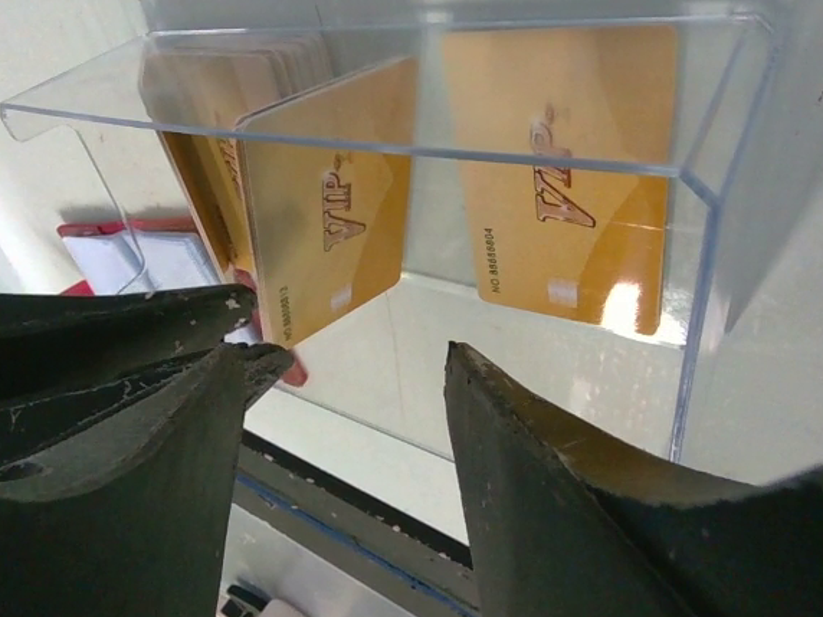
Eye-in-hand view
Work out how far the gold credit card at (558, 92) is from the camera's viewpoint.
Options: 7.0 cm | 30.1 cm | 14.5 cm
Answer: 14.5 cm
The gold credit card at (558, 92) right of the gripper?
Options: No | Yes
Answer: Yes
